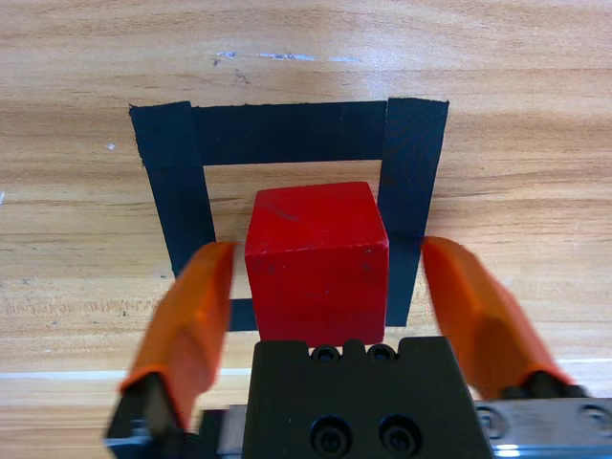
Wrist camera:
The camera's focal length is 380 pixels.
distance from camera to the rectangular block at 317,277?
Its depth is about 0.105 m.
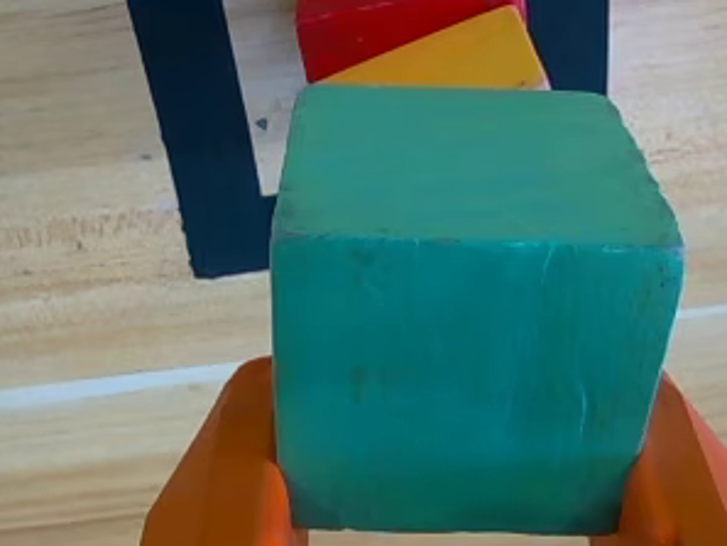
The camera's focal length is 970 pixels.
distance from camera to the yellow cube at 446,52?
Its depth is about 0.164 m.
